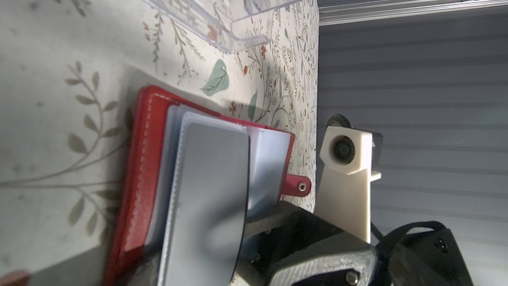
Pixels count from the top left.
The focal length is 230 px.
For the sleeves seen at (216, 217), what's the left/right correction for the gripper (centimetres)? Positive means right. -3.0
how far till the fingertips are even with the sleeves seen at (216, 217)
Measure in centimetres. 2.5
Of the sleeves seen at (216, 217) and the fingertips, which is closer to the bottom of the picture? the fingertips
